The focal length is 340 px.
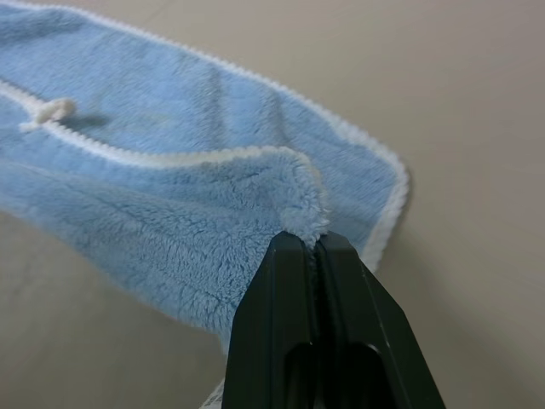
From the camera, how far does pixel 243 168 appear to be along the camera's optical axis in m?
0.122

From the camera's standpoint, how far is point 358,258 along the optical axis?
75mm

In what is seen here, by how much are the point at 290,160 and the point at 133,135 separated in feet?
0.323

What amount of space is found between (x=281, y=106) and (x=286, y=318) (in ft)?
0.415

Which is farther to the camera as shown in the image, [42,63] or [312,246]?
[42,63]

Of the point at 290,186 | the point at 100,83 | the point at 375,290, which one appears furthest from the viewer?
the point at 100,83

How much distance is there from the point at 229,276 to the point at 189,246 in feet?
0.061

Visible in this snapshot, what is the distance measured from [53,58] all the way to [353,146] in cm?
19.7

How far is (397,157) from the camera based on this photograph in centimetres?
16.2

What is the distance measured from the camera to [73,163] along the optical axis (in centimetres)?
15.9

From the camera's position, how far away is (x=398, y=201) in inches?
5.74

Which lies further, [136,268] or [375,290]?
[136,268]

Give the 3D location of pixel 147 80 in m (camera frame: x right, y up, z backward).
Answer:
(-0.070, 0.073, -0.195)

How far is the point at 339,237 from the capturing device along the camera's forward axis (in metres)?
0.084

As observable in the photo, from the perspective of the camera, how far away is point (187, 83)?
188 millimetres

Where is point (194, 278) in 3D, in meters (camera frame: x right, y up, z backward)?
(-0.022, -0.022, -0.101)

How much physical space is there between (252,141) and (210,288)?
7.3 cm

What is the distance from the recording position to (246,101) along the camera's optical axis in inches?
6.72

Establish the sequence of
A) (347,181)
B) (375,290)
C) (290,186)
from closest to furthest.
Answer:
1. (375,290)
2. (290,186)
3. (347,181)

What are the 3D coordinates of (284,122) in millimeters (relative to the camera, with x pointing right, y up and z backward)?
(8, 39, -159)

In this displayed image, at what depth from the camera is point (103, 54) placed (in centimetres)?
21.0
